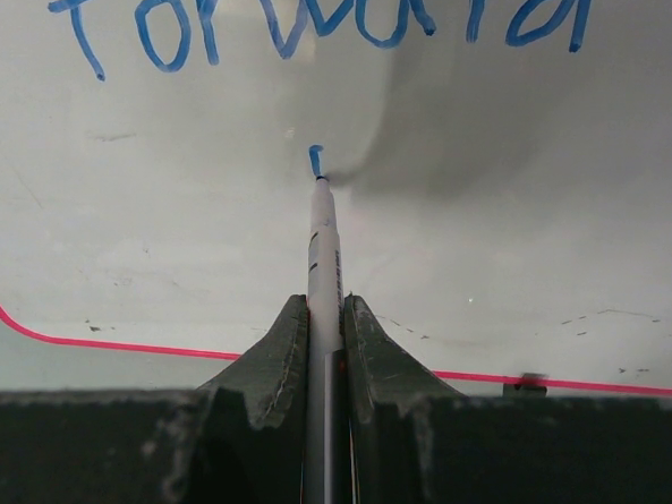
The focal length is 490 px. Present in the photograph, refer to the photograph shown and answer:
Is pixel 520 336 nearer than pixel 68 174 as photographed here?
No

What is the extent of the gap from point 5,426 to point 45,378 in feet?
1.051

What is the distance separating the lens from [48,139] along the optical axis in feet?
0.580

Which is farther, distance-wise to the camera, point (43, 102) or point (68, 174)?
point (68, 174)

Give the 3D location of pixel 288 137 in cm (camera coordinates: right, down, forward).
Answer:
(-1.7, -4.0, 16.9)

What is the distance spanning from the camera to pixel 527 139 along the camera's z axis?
162mm

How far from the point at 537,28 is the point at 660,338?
0.584 feet

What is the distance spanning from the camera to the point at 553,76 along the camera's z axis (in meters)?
0.145

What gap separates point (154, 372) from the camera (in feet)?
0.969

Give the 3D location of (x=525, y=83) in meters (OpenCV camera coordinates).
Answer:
(0.057, -0.051, 0.148)

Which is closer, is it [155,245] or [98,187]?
[98,187]

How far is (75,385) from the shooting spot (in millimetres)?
302

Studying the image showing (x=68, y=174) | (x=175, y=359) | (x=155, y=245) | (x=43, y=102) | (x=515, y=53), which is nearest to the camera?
(x=515, y=53)

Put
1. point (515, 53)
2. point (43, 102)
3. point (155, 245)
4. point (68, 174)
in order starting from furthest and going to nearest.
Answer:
point (155, 245), point (68, 174), point (43, 102), point (515, 53)

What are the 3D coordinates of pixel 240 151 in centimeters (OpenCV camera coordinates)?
(-3.4, -3.6, 17.5)

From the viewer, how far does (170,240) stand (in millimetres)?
213

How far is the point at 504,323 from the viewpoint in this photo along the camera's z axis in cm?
23.9

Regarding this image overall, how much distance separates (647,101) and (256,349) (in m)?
0.139

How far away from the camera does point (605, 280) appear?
211 millimetres

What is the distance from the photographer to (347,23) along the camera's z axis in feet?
0.454

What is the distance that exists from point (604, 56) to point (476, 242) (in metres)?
0.083

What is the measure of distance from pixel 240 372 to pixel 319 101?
100 mm

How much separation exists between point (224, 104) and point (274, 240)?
0.066 metres
